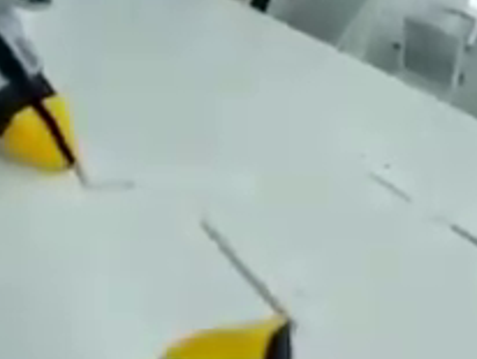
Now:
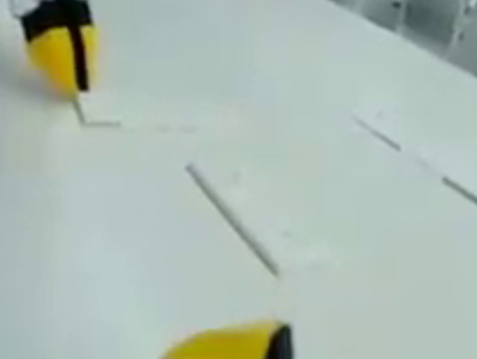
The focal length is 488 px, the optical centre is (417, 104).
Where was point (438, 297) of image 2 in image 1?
[450, 344]
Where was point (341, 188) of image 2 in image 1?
[351, 241]
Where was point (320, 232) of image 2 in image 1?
[334, 286]
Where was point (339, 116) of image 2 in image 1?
[345, 168]
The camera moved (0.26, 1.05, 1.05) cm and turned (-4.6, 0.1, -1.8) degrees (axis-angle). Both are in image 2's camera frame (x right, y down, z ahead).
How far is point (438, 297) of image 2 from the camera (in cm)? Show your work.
Match in image 1: (450, 344)
Lens distortion: too large to triangulate
Depth ≈ 26.8 cm
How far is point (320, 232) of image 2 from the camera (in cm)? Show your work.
Match in image 1: (334, 286)
Lens distortion: too large to triangulate
Depth ≈ 28.2 cm
